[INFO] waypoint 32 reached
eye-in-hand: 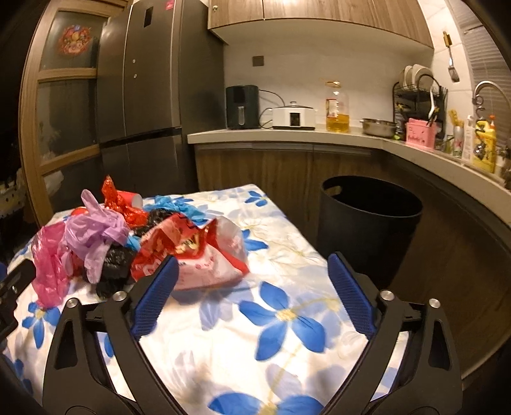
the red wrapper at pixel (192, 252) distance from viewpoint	21.0 cm
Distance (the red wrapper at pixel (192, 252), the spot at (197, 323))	8.3 cm
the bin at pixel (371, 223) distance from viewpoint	25.0 cm
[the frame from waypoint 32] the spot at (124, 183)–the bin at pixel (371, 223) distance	127.3 cm
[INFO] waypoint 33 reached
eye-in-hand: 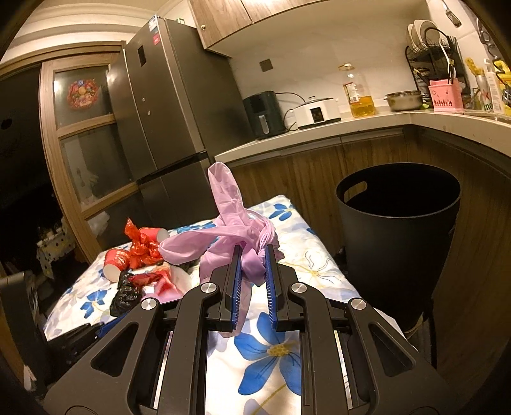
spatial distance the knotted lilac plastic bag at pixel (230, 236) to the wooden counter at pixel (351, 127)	76.6 cm
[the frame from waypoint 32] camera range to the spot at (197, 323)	17.9 cm
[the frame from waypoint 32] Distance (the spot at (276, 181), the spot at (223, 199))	46.8 cm
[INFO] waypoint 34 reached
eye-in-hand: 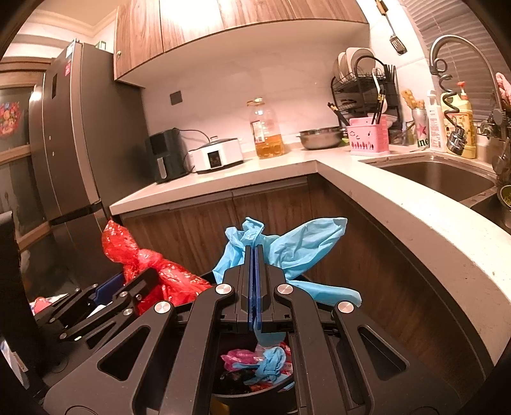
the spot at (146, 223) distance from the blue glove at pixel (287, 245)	86.0 cm
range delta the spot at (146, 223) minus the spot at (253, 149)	-39.6 cm
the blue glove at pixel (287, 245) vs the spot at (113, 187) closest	The blue glove at pixel (287, 245)
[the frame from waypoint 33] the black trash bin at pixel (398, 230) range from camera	17.2 cm
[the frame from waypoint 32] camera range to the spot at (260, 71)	121.0 cm
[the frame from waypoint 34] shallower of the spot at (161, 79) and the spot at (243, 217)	The spot at (243, 217)
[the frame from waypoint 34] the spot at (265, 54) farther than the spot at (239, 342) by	66.5 cm
